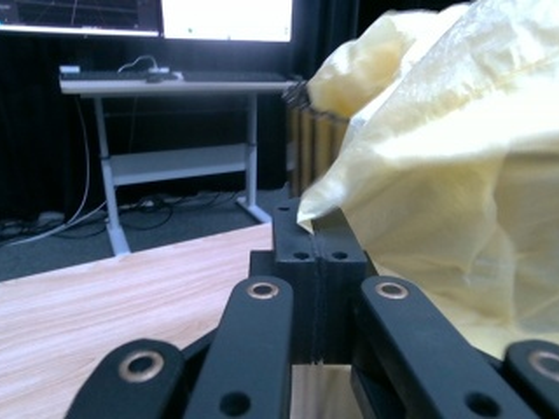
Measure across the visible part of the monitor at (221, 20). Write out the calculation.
Physical span ~ 56.5 cm
Edges: (163, 20), (290, 20)
Apparent span = 290 - 163 = 127 px
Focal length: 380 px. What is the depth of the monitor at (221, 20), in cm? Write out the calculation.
Depth = focal length * physical span / apparent span = 380 * 56.5 / 127 = 169.1 cm
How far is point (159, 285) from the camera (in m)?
0.451
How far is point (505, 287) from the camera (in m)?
0.118
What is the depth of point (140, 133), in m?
1.864
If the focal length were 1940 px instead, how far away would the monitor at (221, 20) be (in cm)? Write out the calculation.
Depth = focal length * physical span / apparent span = 1940 * 56.5 / 127 = 863.1 cm
